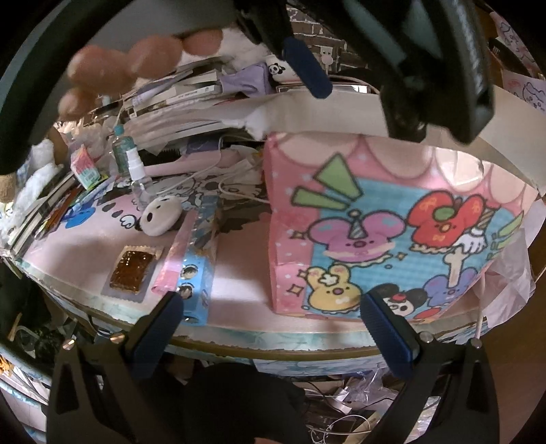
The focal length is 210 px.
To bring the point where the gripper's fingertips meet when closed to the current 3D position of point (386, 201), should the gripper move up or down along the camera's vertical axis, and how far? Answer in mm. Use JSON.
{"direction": "up", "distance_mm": 47}

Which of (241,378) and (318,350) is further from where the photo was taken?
(241,378)

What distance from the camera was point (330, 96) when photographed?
165 millimetres

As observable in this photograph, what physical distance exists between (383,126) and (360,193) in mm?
156

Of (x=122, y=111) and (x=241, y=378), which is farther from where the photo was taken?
(x=122, y=111)

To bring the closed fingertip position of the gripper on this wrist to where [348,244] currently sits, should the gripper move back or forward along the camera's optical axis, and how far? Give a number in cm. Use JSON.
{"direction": "back", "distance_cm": 3.6}

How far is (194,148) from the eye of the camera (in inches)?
14.02

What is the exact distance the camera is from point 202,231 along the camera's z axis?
0.639 feet

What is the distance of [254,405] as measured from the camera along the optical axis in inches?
7.03

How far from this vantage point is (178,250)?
0.629 feet

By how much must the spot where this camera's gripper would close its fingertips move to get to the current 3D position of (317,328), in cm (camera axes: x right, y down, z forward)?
(3.3, 3.9, 1.9)

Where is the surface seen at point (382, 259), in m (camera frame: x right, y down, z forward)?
(0.054, 0.014, 0.094)

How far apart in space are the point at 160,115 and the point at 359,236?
0.435 m

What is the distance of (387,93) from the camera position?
0.192ft

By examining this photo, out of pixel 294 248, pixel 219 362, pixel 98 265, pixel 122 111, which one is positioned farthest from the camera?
pixel 122 111

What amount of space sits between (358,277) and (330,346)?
68mm

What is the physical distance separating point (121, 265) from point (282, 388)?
9.54 inches

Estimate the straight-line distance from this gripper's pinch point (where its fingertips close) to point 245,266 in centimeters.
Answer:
7.1

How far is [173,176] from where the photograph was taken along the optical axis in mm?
341

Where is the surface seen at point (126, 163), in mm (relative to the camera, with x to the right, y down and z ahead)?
(-311, -144, 351)

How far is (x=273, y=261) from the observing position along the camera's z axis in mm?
118

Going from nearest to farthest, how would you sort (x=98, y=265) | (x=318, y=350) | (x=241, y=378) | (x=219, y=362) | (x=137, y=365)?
(x=137, y=365) → (x=318, y=350) → (x=98, y=265) → (x=241, y=378) → (x=219, y=362)

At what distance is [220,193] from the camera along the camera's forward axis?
29.5cm

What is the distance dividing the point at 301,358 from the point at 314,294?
5.8 centimetres

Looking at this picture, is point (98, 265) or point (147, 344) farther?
point (98, 265)

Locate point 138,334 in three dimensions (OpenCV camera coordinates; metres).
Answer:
(-0.054, 0.041, 0.064)

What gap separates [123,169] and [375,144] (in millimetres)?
473
